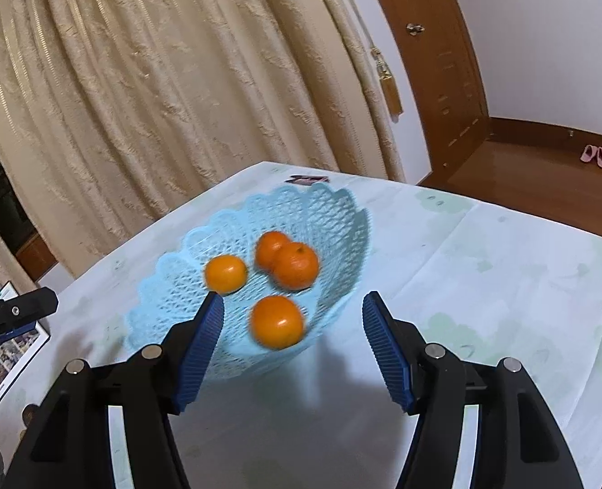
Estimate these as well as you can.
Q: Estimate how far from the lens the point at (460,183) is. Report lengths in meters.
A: I'd estimate 1.523m.
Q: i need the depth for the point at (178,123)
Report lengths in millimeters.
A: Somewhere near 615mm.
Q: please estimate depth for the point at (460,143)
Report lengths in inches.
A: Around 61.0in.
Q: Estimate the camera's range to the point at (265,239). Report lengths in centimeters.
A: Somewhere near 25.3cm.
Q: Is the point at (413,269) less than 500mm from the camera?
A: Yes
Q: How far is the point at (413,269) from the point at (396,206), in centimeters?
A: 9.6cm or so.
